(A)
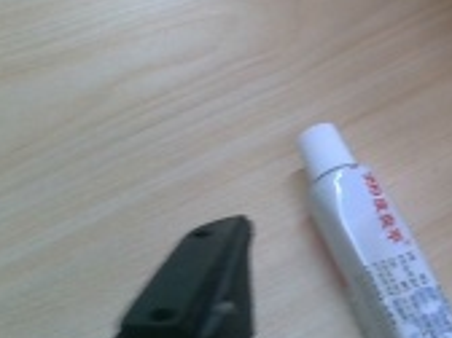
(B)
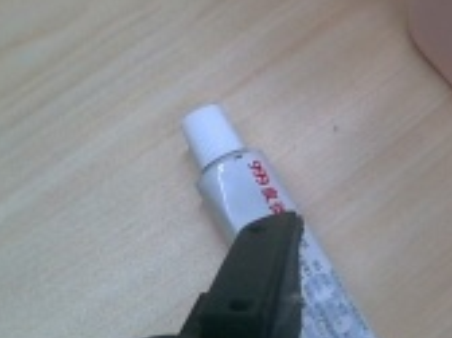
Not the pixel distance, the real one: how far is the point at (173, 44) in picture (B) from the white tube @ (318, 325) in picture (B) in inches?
About 4.1 in.

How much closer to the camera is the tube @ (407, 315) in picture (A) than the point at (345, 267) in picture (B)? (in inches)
1.2 in.

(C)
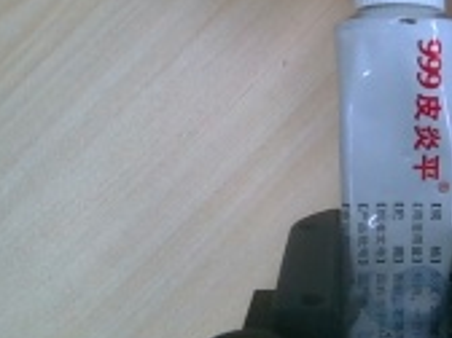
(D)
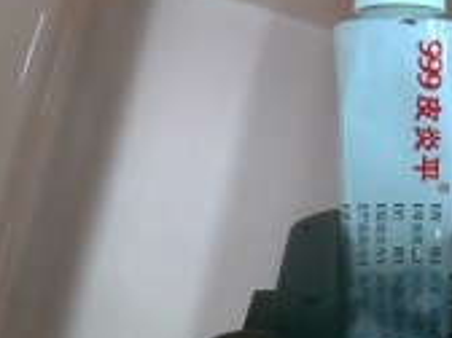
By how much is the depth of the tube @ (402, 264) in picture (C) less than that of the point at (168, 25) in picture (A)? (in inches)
5.1 in.

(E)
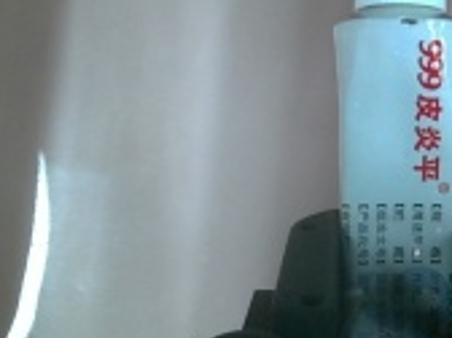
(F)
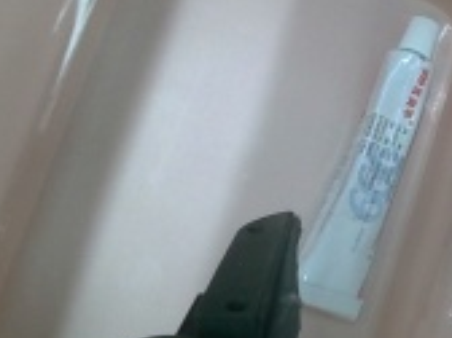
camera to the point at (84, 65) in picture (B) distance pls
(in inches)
About 7.8 in.

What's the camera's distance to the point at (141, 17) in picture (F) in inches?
About 9.9 in.

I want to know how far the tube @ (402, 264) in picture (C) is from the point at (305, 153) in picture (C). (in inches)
About 5.3 in.

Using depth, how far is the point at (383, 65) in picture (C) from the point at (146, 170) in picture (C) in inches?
About 5.5 in.

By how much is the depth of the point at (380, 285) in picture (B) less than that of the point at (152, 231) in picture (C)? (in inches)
1.7 in.

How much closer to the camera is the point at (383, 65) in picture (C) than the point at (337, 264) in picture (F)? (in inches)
5.4 in.

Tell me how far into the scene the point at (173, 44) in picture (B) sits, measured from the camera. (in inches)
About 7.9 in.

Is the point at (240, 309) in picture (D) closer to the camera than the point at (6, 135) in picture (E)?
Nope.

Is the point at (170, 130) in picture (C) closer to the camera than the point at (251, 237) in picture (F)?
Nope.

